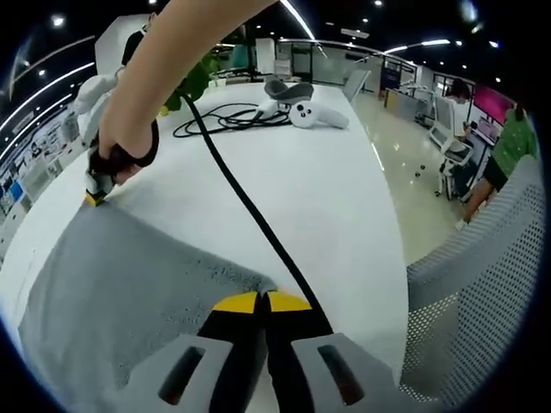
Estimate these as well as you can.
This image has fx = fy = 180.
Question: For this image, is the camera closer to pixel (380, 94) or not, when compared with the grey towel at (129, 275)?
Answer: No.

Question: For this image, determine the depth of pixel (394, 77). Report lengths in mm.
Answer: 3714 mm.

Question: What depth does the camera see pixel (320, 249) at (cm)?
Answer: 15.3 cm.

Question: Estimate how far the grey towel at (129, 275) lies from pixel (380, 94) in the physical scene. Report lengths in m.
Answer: 6.841 m.

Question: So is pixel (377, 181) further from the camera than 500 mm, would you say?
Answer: No.

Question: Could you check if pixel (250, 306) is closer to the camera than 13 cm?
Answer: Yes.

